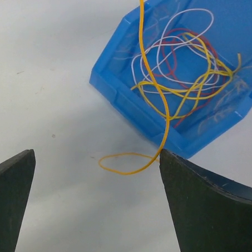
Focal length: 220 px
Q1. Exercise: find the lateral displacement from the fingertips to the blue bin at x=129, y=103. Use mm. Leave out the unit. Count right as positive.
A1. +38

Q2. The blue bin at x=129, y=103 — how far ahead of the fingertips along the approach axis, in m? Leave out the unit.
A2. 0.105

